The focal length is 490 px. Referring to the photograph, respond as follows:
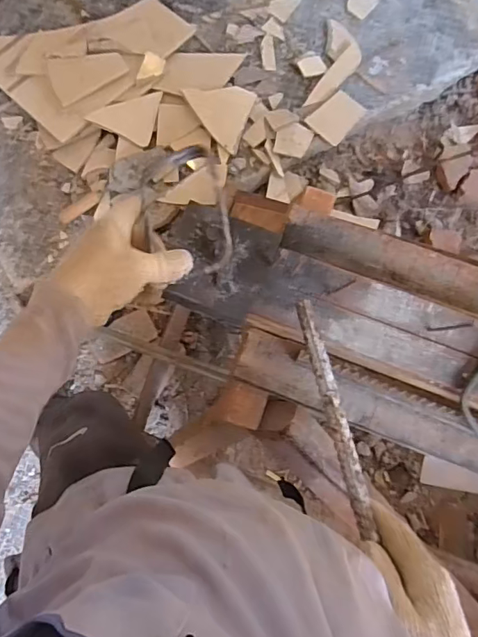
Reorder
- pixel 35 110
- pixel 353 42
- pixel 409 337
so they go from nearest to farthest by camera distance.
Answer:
pixel 409 337
pixel 35 110
pixel 353 42

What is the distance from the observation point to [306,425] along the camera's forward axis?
57.2cm

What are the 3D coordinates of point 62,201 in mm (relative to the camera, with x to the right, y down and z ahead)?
(-478, -313, 1297)

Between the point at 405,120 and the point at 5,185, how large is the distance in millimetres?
1103

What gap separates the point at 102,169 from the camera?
4.303 feet

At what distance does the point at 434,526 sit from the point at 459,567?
205 mm

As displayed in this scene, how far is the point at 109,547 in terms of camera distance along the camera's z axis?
0.325 m

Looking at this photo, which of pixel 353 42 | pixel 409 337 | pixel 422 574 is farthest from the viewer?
pixel 353 42

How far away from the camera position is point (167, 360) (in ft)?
3.648

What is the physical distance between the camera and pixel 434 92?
1.429 metres

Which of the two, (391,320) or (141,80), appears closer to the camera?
(391,320)

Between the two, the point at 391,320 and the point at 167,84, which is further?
the point at 167,84

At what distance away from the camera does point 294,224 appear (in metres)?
0.547

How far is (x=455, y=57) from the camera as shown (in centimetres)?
143.9

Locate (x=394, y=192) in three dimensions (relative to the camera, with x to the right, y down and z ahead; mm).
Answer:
(413, -336, 1418)

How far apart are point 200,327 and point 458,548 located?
2.836 feet

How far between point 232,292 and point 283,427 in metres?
0.162

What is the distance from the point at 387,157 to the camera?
1459 millimetres

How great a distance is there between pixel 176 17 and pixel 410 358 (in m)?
1.274

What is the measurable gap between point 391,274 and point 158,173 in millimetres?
949

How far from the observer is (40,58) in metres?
1.307

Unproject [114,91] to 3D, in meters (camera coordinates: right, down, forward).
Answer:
(-0.332, -0.595, 1.307)

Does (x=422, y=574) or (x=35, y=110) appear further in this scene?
(x=35, y=110)
